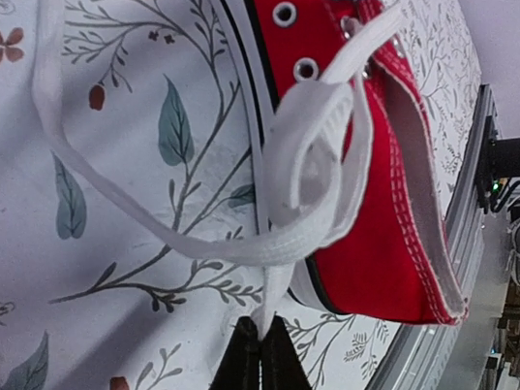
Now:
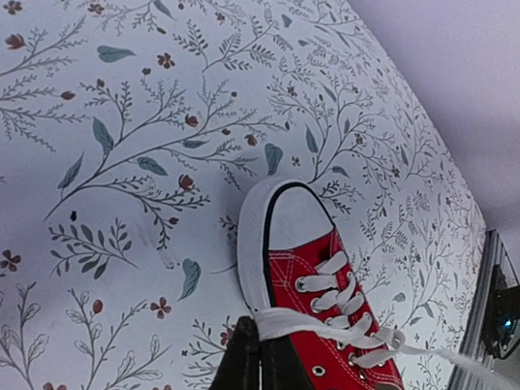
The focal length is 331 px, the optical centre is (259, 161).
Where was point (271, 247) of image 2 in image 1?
out of view
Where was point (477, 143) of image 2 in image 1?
out of view
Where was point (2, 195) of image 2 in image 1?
out of view
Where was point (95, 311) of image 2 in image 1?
out of view
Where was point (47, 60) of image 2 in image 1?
out of view
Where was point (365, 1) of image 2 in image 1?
out of view
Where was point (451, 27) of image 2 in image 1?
out of view
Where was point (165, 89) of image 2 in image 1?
out of view
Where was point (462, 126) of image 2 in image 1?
out of view
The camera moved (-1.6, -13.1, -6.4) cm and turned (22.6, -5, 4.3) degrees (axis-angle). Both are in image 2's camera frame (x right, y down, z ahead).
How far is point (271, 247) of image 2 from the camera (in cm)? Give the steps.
Match in image 1: out of view, so can't triangulate
Depth by eye ≈ 19.8 cm
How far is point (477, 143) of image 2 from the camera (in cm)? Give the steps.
Match in image 1: out of view, so can't triangulate
Depth by eye ≈ 58.0 cm
